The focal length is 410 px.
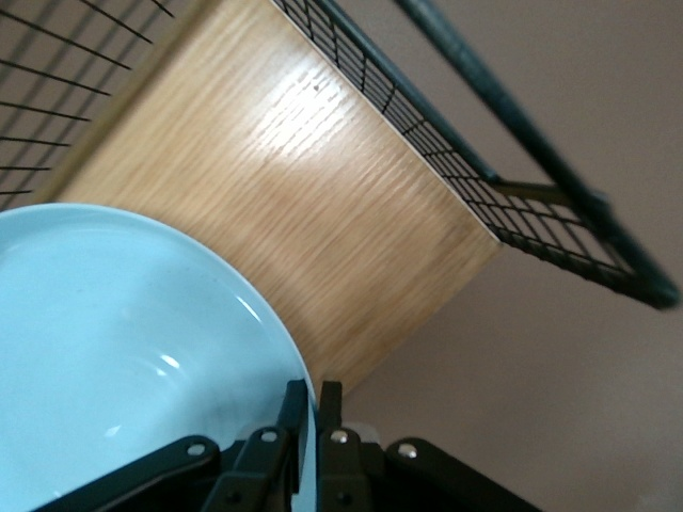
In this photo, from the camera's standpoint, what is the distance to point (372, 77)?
0.270 metres

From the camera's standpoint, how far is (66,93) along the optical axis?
1.020 ft

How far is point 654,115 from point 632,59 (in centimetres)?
4.6

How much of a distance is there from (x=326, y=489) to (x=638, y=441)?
40.7 centimetres

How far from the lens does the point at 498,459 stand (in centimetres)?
37.6

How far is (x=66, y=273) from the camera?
15.7cm

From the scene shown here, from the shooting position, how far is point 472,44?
0.303 metres

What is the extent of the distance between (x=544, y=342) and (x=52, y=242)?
0.353 meters

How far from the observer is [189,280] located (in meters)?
0.160

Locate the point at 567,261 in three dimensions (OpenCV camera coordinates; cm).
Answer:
(7.4, 0.1, 13.6)

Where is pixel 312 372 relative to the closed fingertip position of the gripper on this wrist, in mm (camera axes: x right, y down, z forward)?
(-3, -10, 16)

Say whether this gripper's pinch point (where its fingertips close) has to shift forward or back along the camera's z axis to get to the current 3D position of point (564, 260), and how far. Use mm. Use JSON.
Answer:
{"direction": "back", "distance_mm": 23}

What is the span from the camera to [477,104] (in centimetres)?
31.1

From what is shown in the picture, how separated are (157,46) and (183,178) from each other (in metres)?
0.048

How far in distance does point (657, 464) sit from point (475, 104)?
1.199 ft

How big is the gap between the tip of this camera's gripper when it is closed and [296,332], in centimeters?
3.2

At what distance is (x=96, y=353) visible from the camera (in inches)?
6.43

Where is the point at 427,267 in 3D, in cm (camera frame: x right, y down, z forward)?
(3.4, 0.4, 17.1)

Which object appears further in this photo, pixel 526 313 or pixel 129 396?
pixel 526 313

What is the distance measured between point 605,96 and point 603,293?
15.7cm

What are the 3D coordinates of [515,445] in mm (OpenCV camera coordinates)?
(156, 171, 372)

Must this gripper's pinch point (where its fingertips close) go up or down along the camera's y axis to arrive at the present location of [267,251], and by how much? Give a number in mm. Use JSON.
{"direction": "up", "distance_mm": 62}

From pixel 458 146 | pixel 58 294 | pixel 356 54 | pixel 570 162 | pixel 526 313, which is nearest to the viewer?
pixel 458 146

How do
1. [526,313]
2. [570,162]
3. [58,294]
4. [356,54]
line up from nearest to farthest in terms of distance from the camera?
1. [58,294]
2. [356,54]
3. [570,162]
4. [526,313]

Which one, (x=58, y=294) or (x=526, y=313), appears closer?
(x=58, y=294)

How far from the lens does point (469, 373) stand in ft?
1.175

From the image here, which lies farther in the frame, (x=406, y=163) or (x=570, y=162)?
(x=570, y=162)
